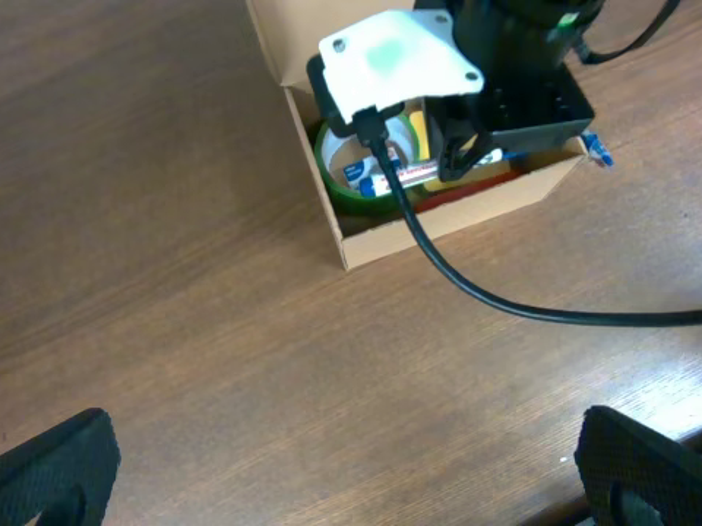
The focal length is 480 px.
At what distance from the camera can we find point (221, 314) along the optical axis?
0.43m

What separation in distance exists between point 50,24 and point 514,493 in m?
0.65

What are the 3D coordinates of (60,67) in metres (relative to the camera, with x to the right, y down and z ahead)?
(-0.305, -0.205, 0.496)

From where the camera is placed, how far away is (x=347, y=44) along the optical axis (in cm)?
23.5

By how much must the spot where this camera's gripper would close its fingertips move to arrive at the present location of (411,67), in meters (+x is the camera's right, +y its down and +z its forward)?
(0.029, -0.127, 0.130)

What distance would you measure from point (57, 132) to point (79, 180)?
0.06 metres

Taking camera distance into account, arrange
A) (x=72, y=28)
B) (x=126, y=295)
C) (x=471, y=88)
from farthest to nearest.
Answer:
(x=72, y=28)
(x=126, y=295)
(x=471, y=88)

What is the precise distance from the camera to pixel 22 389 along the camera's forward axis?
428 mm

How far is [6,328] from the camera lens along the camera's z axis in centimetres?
44.1

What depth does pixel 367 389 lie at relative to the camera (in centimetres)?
41.0

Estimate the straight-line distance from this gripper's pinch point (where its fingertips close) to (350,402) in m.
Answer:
0.33

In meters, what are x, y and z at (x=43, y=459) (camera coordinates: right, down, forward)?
(-0.048, 0.031, 0.073)

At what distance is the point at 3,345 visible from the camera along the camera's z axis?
0.44 m

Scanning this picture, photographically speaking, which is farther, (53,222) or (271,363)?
(53,222)

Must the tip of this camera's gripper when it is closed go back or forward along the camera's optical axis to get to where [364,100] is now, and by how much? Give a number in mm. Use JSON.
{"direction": "forward", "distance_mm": 130}

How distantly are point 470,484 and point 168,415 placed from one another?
0.26 m

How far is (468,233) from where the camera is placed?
1.420ft

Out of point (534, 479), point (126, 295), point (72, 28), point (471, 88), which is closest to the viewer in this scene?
point (471, 88)

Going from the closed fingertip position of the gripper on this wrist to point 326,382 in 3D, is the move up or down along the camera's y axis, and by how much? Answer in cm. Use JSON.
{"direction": "down", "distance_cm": 7.0}

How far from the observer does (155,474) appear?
0.41 metres

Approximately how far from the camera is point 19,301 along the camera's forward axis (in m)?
0.45

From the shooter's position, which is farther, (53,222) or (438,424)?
(53,222)

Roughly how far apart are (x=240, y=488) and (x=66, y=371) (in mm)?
191

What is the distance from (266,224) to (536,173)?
24.0 cm

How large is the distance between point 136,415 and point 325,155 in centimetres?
28.4

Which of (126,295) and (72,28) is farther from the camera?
(72,28)

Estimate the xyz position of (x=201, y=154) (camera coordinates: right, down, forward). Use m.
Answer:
(-0.147, -0.107, 0.465)
